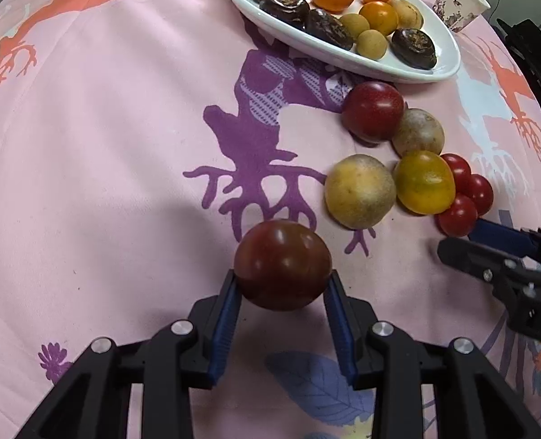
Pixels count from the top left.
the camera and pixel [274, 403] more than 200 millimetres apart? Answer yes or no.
no

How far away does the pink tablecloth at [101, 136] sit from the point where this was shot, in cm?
14.1 centimetres

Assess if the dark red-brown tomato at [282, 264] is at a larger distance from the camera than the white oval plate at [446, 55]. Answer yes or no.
no

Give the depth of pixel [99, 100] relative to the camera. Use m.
0.147 metres

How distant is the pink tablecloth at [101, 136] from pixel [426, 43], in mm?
276 millimetres

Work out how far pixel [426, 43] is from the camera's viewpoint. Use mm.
187 millimetres

